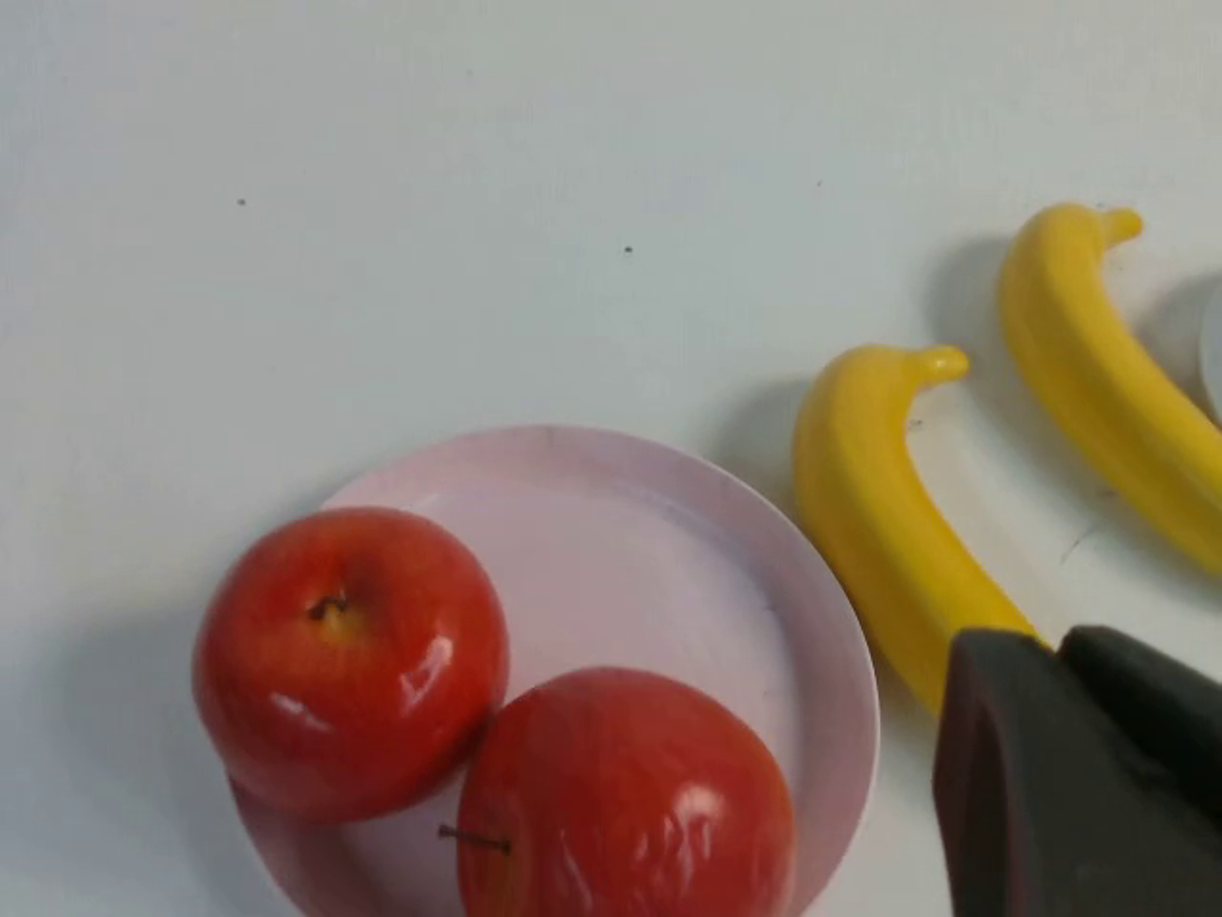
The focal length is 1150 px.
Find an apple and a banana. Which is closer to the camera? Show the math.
Apple: at (350, 669), depth ≈ 27.2 cm
Banana: at (1156, 447), depth ≈ 39.3 cm
Compare the depths: 27.2 < 39.3
Closer: apple
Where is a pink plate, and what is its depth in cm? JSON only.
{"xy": [625, 553], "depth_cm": 38.1}
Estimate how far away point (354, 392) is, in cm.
41.8
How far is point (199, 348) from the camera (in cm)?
42.5
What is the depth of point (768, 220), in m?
0.49
